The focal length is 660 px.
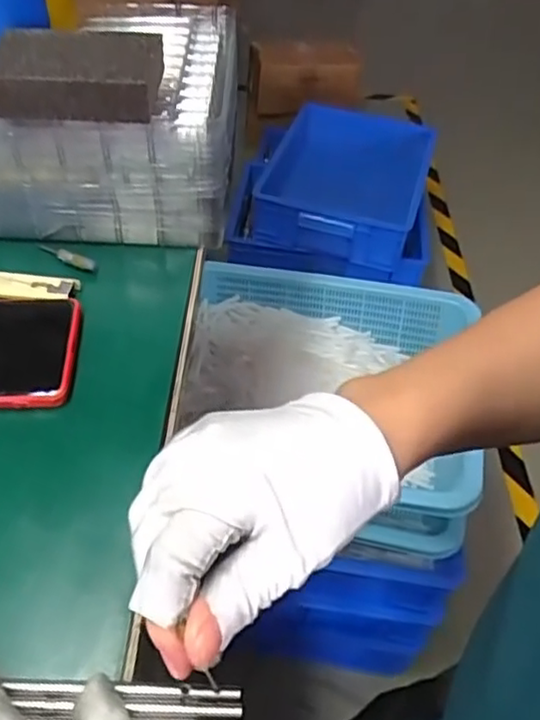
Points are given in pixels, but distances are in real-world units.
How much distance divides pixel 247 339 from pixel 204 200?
1.317 feet

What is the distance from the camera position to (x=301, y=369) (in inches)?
30.56

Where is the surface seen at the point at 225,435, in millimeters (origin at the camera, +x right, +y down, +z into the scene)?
(-18, 30, 267)

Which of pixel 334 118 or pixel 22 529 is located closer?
pixel 22 529

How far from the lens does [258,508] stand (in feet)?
0.81

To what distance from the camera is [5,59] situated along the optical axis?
351 mm

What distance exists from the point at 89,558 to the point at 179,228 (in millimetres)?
219

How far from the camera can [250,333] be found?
2.679 feet

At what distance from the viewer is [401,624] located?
32.89 inches

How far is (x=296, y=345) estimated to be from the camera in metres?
0.80

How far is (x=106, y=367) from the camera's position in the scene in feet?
1.23

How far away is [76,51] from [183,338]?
7.05 inches

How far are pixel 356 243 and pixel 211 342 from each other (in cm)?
52.3

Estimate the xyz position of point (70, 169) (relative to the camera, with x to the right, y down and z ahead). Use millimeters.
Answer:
(-124, -119, 395)

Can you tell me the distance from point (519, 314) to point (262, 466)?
176 millimetres

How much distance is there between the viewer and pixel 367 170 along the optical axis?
1467 millimetres

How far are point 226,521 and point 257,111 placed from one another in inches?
62.40

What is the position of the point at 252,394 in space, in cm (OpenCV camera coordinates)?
(-2.1, 3.9, 76.6)

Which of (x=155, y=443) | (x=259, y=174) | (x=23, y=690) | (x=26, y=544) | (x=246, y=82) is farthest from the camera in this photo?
(x=246, y=82)

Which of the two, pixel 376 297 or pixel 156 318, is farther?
pixel 376 297

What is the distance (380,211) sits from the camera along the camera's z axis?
153.5 centimetres

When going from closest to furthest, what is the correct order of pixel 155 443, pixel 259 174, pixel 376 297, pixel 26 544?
pixel 26 544
pixel 155 443
pixel 376 297
pixel 259 174

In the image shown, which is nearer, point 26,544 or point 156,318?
point 26,544
